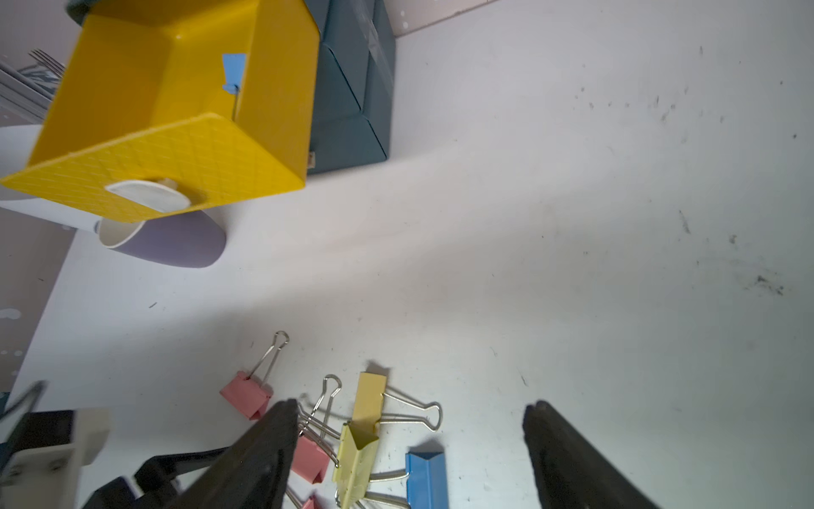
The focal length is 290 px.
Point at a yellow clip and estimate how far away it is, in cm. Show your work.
Position in the image: (357, 442)
Endpoints: (339, 464), (372, 470)
Apparent size = √((372 - 339)² + (470 - 464)²) = 34 px
Real size ≈ 2.8 cm
Depth = focal length × real size / apparent size = 290 × 2.8 / 34 = 23.9 cm
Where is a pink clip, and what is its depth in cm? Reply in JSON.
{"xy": [244, 393], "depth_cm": 30.1}
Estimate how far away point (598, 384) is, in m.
0.230
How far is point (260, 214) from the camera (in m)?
0.403
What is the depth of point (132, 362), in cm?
37.7
